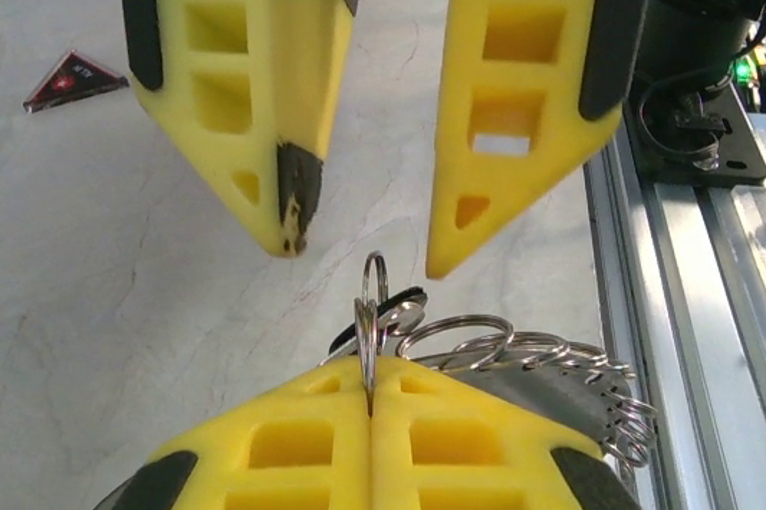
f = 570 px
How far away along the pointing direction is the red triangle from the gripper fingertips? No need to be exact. Around 13 inches
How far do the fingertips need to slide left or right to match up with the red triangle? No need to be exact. Left 8 inches
